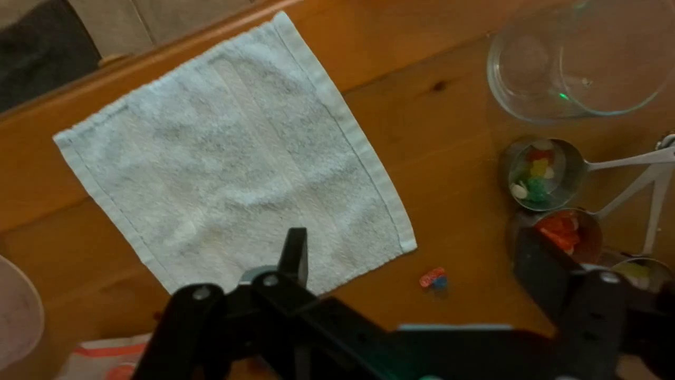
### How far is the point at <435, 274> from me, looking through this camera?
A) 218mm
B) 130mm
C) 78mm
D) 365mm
D

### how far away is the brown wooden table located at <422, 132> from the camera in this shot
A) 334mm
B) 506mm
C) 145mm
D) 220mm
A

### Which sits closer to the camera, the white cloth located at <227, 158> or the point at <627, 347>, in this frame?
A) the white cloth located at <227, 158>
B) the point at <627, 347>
B

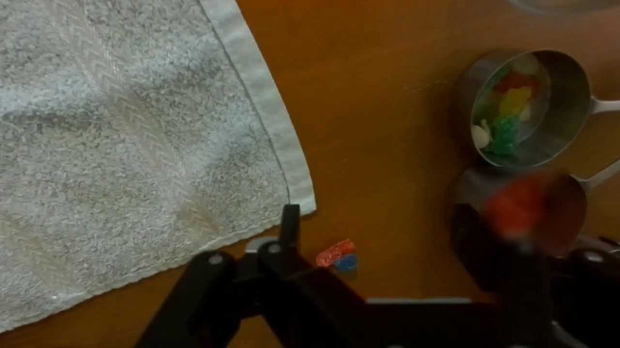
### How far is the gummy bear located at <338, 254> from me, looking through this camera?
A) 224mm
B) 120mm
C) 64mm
A

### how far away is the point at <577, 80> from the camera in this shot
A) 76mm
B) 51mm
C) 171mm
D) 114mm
C

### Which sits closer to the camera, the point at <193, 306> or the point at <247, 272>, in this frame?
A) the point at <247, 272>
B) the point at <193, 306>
B

